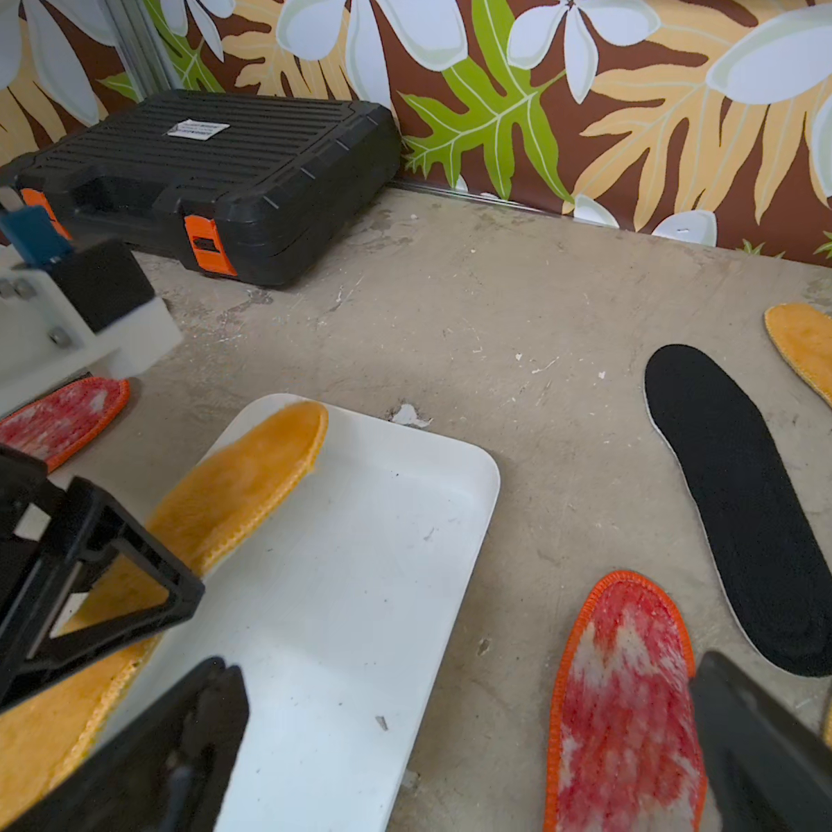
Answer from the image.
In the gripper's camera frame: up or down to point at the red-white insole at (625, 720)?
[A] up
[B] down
B
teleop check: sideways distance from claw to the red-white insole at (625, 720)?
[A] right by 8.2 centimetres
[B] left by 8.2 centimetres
A
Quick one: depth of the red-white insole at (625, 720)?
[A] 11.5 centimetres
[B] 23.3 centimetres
B
